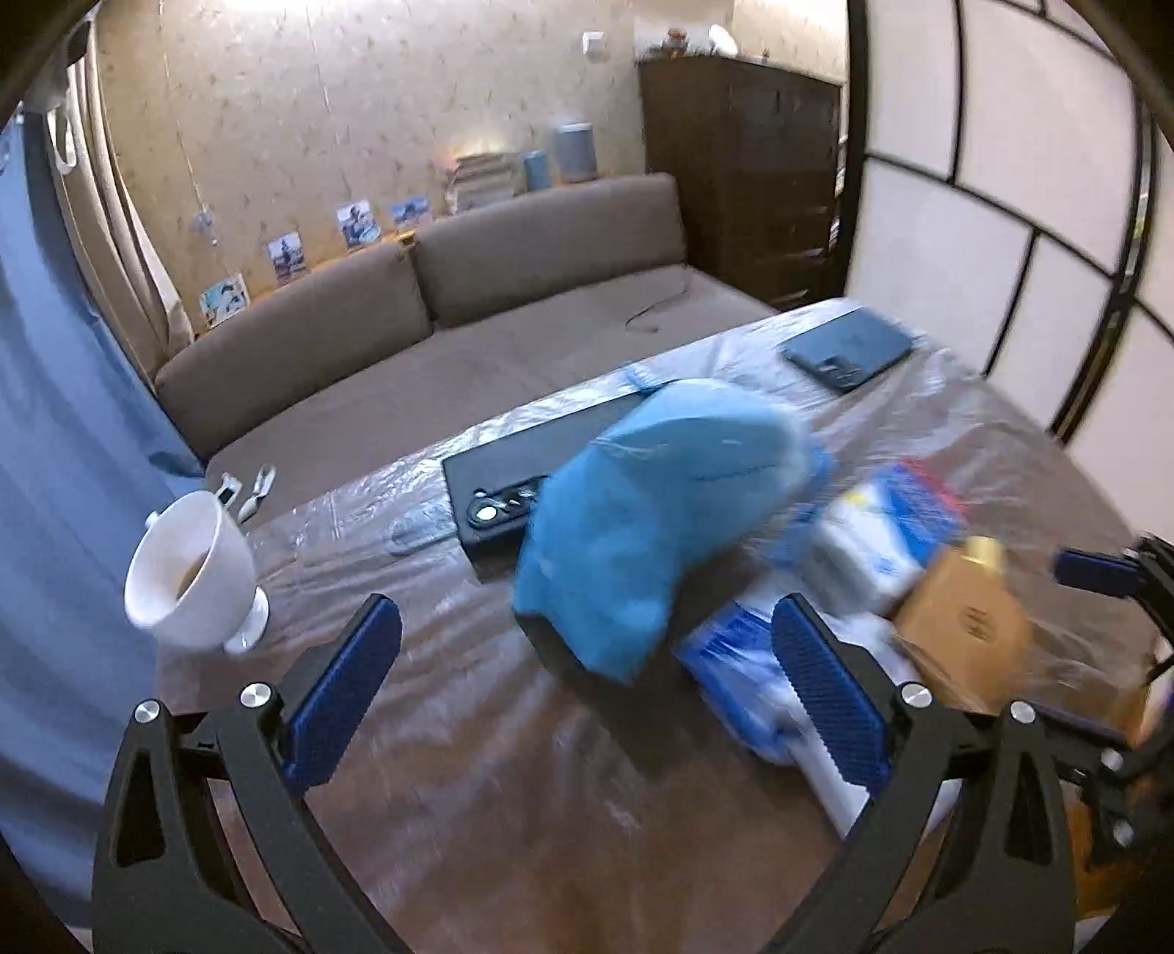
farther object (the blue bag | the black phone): the black phone
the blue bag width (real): 70 millimetres
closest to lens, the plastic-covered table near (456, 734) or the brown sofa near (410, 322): the plastic-covered table
